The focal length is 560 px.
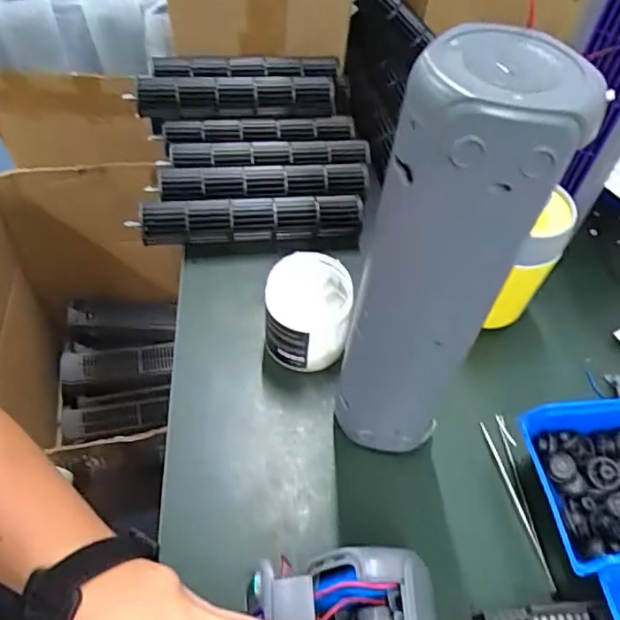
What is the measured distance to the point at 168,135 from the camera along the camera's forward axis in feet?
2.222

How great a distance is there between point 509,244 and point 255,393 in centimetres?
28.5

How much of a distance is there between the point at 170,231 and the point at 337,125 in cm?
25.8

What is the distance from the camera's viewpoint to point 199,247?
23.52 inches

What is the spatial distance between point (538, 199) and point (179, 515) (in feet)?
1.143

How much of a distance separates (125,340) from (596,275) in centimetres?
94.5

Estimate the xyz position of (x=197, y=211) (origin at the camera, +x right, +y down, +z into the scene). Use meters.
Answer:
(-0.118, -0.104, 0.587)

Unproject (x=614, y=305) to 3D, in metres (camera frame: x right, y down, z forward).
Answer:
(0.316, -0.005, 0.581)

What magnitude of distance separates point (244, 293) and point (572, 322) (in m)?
0.332

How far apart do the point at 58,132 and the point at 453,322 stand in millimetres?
1264

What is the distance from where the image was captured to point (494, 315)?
52.0 cm

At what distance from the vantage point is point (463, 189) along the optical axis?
25.7 cm

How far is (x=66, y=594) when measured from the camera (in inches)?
11.12

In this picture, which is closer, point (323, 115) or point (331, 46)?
point (323, 115)

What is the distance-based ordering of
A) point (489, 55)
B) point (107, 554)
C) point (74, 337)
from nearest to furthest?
1. point (489, 55)
2. point (107, 554)
3. point (74, 337)

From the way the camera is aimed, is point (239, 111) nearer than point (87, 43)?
Yes

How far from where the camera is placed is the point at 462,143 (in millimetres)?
237

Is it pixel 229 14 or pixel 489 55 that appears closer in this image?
pixel 489 55

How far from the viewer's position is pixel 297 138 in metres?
0.677

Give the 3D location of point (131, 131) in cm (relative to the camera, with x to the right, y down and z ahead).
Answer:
(-38.6, -38.6, 121.0)

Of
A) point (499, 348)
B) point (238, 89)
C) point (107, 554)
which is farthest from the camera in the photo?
point (238, 89)

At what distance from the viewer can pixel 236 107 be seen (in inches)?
26.87

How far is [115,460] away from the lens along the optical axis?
0.677m
